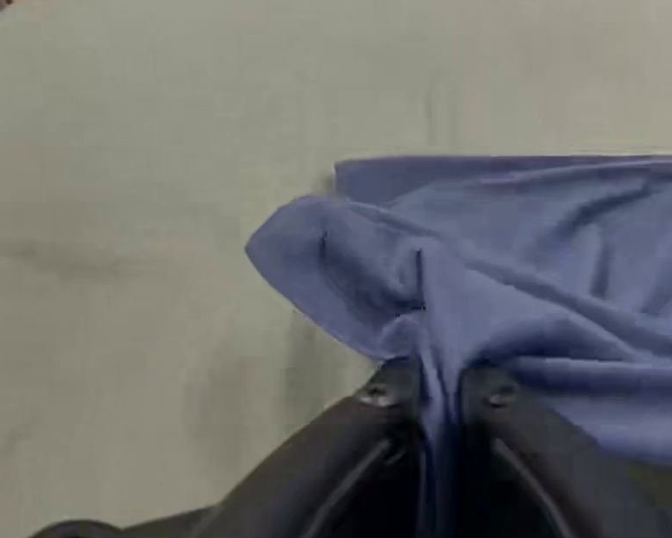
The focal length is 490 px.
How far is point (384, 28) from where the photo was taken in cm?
58.0

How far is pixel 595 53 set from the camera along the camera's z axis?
50.2 cm

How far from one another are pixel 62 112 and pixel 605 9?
767 mm

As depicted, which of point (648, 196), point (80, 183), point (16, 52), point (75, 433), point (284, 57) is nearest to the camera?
point (75, 433)

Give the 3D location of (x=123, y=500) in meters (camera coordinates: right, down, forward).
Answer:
(-0.117, 0.129, 0.243)

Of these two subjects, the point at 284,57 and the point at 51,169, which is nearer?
the point at 51,169

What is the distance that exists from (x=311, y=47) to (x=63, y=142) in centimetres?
31.0

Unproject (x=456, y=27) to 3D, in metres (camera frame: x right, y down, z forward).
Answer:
(0.150, -0.309, 0.567)

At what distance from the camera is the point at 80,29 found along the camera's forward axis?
0.70 meters

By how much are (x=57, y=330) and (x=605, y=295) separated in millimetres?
360

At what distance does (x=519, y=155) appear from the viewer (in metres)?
0.39

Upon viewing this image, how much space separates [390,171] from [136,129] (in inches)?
10.79

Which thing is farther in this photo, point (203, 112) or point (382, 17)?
point (382, 17)

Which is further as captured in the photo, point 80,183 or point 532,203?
point 80,183

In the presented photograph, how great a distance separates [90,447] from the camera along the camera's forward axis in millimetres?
264

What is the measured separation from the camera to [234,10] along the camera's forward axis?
666mm

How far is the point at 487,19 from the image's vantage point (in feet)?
1.90

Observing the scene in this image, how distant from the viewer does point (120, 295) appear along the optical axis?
33.5cm

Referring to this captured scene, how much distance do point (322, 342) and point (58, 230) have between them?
25.1cm

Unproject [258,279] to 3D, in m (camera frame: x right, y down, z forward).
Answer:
(-0.052, 0.008, 0.334)

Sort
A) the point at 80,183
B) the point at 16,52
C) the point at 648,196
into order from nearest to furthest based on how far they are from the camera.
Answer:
the point at 648,196 → the point at 80,183 → the point at 16,52

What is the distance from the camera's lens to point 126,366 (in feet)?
0.98

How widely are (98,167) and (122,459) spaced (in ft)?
0.94
